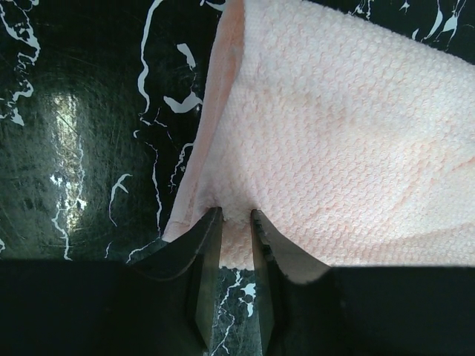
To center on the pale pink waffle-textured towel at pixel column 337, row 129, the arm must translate right.
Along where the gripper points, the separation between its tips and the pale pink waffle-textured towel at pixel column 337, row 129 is 3.1 cm.
